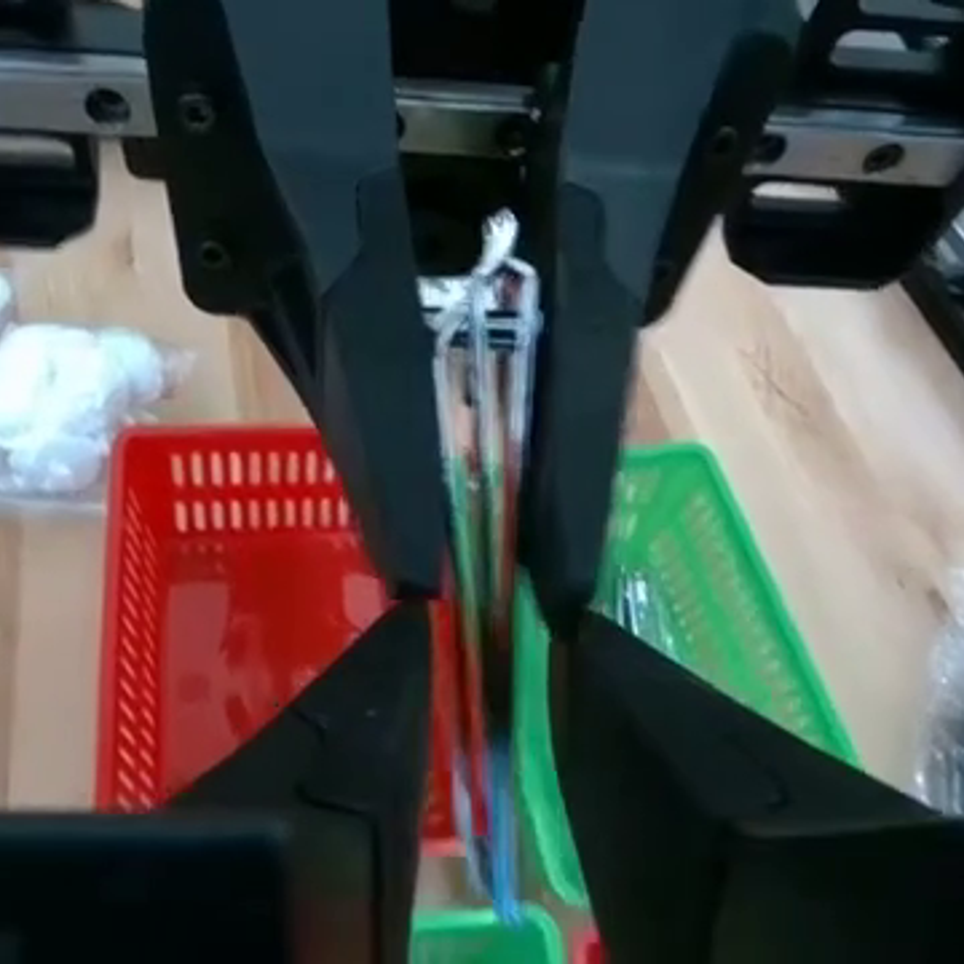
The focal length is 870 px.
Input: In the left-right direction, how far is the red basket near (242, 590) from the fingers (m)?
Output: Maybe 0.076 m left.
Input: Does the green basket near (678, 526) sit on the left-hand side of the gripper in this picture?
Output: no
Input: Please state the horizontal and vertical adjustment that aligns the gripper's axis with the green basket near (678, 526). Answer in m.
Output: Move 0.102 m right and 0.087 m down.
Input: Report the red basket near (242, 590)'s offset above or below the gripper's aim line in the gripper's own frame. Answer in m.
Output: You'd move 0.100 m down.
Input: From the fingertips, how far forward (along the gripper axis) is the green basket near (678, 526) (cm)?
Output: The green basket near (678, 526) is 23.9 cm ahead.
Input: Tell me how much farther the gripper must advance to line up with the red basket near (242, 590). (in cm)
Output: Approximately 20.7 cm.
